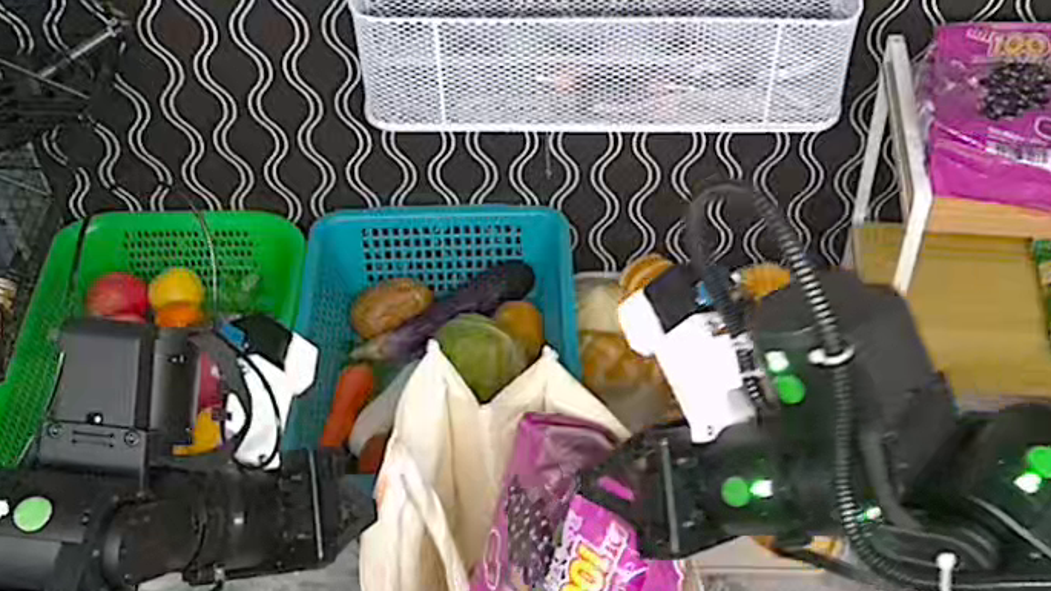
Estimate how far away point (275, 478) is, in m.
0.631
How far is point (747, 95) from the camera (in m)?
0.915
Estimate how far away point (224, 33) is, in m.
1.036
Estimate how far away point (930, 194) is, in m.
0.811
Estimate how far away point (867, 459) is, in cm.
48.5
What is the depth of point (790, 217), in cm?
118.9
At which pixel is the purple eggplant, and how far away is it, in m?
(510, 281), 1.160 m
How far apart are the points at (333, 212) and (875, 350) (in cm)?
82.8
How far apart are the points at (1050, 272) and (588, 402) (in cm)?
47.8
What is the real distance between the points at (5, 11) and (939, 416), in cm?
90.1
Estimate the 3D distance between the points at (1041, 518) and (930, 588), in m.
0.051
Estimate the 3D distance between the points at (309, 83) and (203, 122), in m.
0.117
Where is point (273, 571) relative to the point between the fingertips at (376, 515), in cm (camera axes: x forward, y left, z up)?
-9.1, 4.1, -2.4
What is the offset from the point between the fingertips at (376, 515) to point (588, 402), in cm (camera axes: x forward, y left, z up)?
6.9, -13.5, 7.2
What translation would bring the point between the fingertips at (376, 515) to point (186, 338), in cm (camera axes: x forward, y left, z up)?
-15.9, 6.7, 9.9
